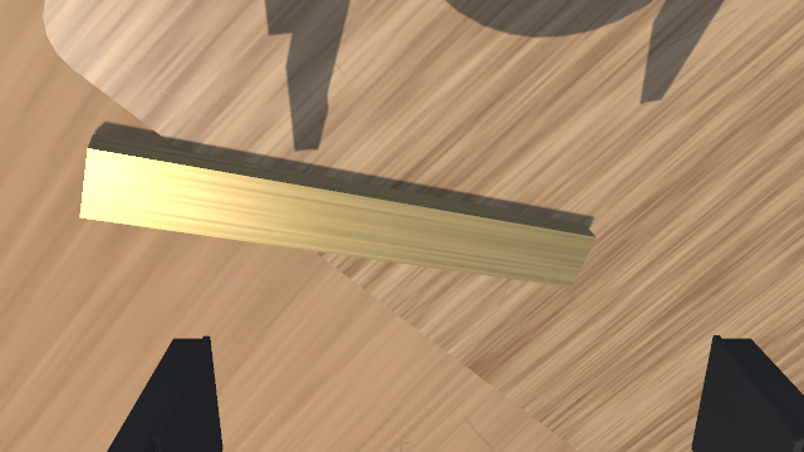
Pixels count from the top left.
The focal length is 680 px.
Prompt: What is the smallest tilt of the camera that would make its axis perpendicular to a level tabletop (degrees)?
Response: 33

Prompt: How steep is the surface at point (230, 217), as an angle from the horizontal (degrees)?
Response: 0

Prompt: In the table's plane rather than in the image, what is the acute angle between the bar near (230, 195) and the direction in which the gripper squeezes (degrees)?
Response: 18

